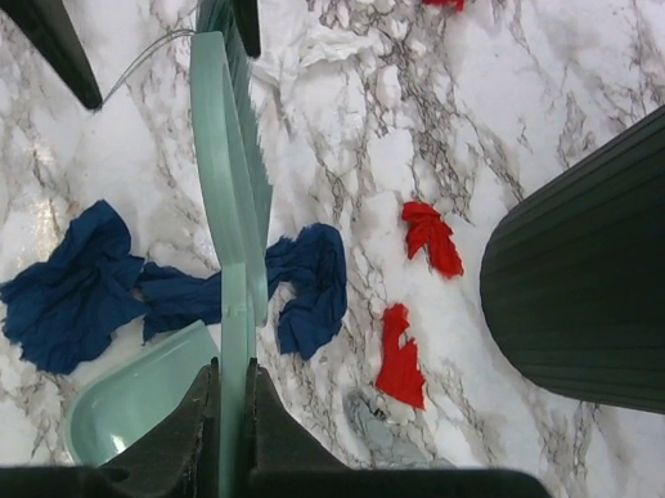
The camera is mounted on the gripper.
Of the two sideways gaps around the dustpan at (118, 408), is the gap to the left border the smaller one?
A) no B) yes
B
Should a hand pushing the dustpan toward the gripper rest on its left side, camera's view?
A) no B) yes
B
